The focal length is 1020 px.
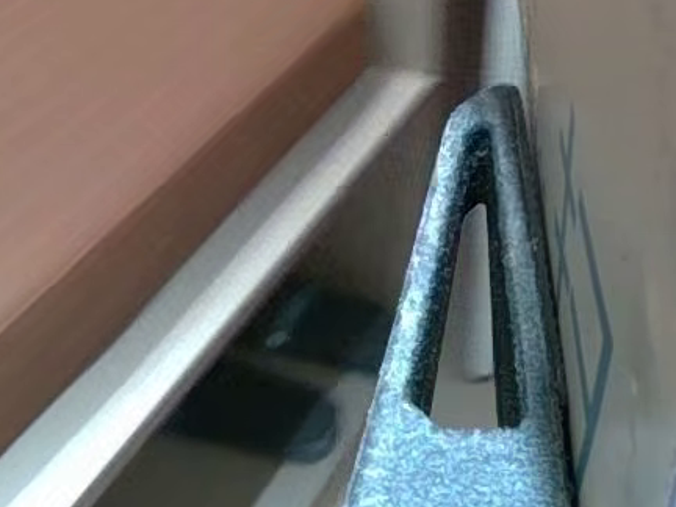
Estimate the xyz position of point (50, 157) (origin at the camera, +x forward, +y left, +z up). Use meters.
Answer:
(0.666, 0.181, 0.063)

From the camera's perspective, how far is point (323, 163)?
0.818 metres

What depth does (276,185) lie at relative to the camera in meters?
0.790

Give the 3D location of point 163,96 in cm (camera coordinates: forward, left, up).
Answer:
(71.9, 12.0, 11.1)

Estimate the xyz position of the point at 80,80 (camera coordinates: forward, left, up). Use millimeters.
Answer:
(729, 179, 123)

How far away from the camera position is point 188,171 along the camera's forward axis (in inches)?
26.97

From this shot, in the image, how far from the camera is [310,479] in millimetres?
1012

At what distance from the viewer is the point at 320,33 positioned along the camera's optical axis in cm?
80.4

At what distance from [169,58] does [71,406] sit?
0.264 meters

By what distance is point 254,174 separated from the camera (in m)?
0.772

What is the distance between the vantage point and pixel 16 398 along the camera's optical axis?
0.598m

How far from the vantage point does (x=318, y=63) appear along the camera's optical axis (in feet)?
2.660

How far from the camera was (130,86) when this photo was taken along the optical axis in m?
0.728
